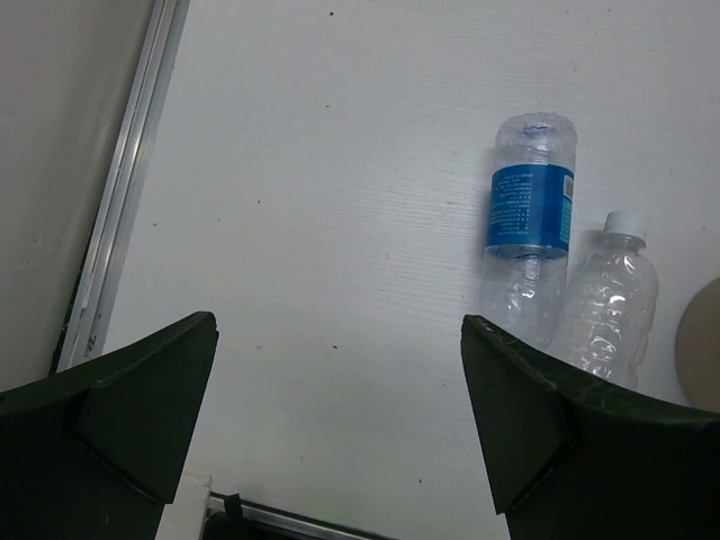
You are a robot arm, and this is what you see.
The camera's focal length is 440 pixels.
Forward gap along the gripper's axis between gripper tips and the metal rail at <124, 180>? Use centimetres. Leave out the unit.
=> 28.9
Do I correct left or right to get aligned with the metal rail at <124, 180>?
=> left
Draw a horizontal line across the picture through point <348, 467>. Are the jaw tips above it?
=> yes
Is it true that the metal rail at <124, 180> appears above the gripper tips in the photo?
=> yes
